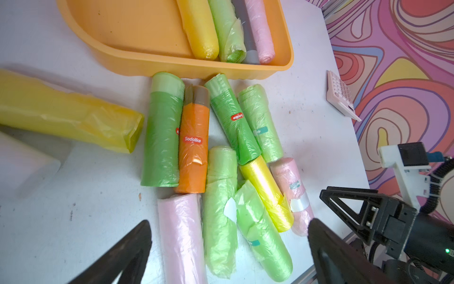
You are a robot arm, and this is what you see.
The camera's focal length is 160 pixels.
Looking down the gripper's axis, how far ahead of the tips is the pink roll at (178,209)? Answer: Around 73 mm.
Distance between end-effector fingertips and the green roll at (159,170)? Answer: Around 131 mm.
Should the end effector go left or right so it's aligned with the pink roll at (178,209)? Answer: Left.
What is the distance that the fingertips are from the yellow roll at (256,172)? Answer: Around 178 mm.
